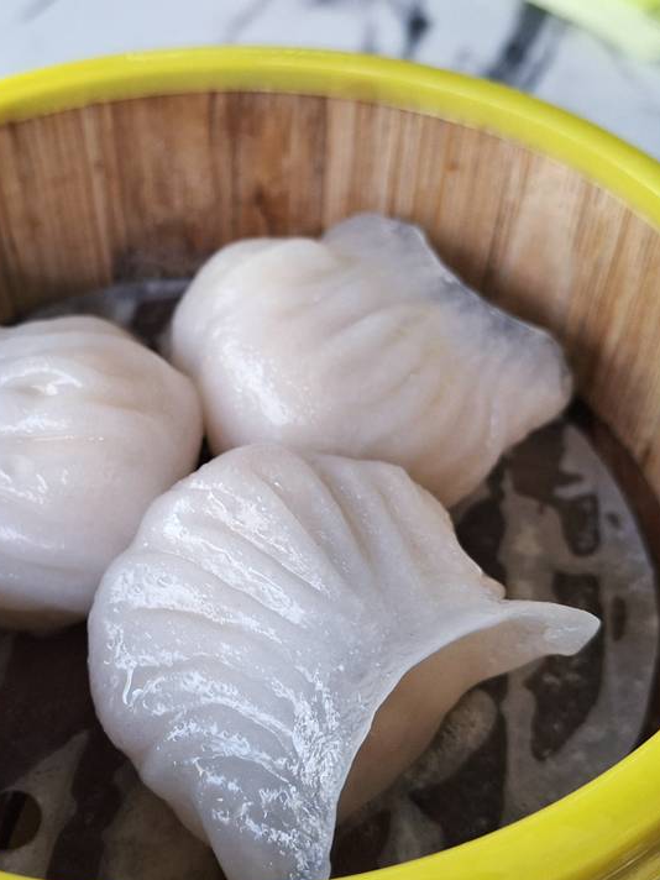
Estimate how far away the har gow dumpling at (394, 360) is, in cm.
15.3
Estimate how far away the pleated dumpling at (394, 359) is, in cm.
15.3
